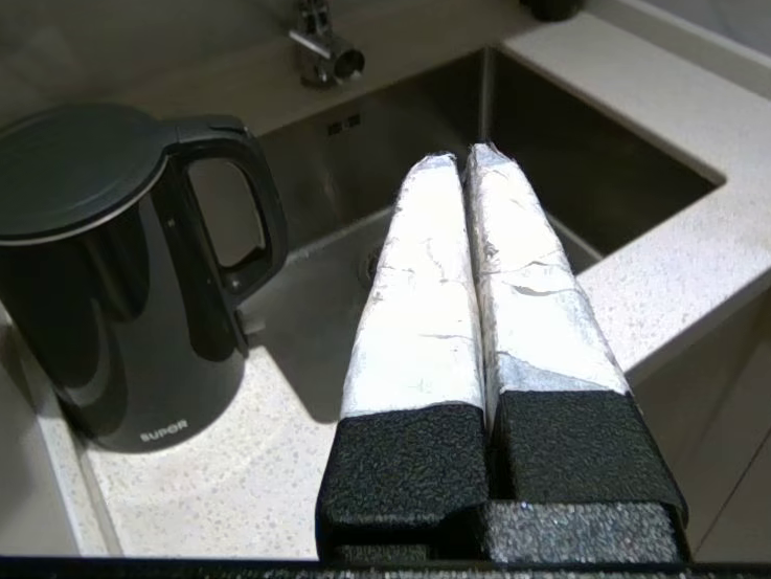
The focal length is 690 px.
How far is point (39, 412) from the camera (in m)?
0.50
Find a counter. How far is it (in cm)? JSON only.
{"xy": [232, 474], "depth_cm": 49.9}
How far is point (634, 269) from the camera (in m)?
0.64
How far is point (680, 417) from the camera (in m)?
0.82
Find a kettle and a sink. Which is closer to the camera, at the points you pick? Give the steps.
Kettle: pixel (112, 274), depth ~ 40.8 cm
Sink: pixel (568, 170), depth ~ 94.6 cm
Depths: 40.8 < 94.6
Closer: kettle
